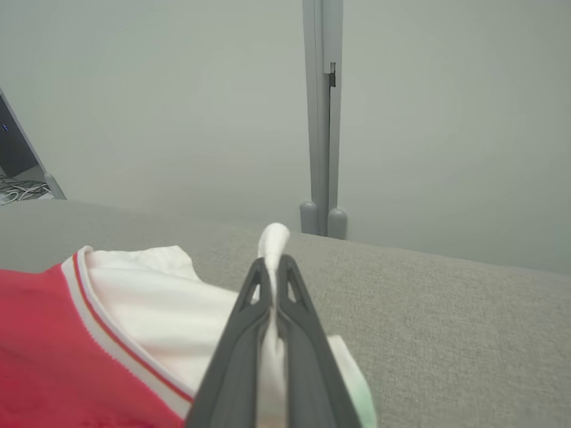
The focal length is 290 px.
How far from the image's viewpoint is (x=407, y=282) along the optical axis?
260mm

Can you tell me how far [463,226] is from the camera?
0.528m

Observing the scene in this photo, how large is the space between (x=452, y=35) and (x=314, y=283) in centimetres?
38.9

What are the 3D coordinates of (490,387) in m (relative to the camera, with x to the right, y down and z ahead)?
(0.124, 0.105, 0.174)

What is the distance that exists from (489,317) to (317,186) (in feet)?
1.436

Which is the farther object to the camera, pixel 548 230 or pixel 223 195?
pixel 223 195

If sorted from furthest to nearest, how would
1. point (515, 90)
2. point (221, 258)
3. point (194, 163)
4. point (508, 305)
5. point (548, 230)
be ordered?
1. point (194, 163)
2. point (548, 230)
3. point (515, 90)
4. point (221, 258)
5. point (508, 305)

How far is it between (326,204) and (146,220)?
37.9 cm

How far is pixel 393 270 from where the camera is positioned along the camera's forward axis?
10.81 inches

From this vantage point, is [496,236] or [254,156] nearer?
[496,236]

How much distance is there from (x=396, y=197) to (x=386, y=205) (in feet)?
0.079

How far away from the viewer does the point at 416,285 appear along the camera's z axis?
0.257m

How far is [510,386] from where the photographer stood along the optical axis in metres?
0.174

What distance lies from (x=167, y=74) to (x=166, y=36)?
0.070m

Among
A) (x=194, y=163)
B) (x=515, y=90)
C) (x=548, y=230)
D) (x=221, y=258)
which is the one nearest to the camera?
(x=221, y=258)

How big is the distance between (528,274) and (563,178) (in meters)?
0.268

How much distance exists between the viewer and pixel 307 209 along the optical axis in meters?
0.652

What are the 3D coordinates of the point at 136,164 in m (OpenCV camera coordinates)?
(-0.418, -0.140, 0.802)

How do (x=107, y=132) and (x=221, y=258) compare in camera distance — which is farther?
(x=107, y=132)

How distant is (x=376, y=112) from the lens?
0.497 m

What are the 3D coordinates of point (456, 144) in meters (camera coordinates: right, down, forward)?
(0.261, -0.106, 0.473)

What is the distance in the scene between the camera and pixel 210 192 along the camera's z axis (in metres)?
0.746

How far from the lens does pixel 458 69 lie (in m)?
0.427
